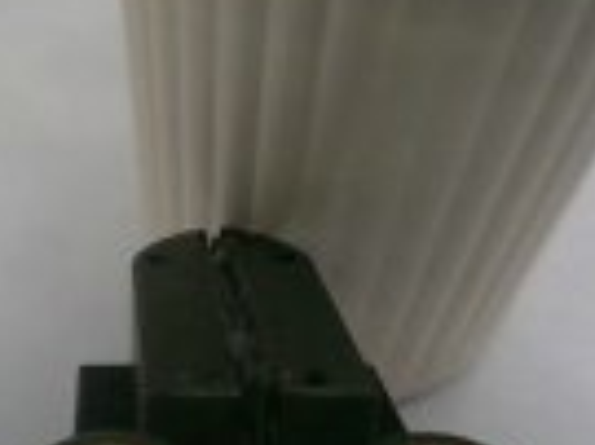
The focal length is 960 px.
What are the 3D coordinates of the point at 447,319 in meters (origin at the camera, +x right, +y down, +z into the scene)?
(0.015, 0.010, 0.105)

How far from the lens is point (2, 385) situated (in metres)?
0.136

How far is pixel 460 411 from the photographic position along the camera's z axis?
0.460 feet

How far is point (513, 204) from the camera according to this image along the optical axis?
90mm

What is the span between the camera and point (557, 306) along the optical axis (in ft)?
0.496

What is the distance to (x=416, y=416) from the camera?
0.134 m

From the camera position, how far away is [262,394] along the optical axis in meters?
0.079

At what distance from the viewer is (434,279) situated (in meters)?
0.097

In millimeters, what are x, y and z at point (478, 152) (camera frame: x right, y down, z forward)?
(14, -6, 82)

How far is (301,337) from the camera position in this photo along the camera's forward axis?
82mm

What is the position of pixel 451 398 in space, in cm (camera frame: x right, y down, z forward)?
(2.1, 2.5, 14.1)

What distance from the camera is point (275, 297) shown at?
0.287 feet
